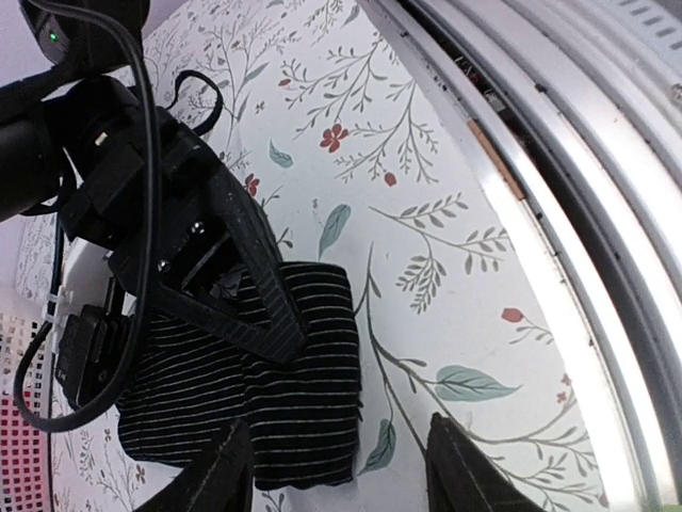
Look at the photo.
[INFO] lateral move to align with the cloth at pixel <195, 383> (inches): 3.0 left
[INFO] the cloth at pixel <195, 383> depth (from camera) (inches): 6.9
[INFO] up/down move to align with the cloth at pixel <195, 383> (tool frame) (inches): 2.1 down
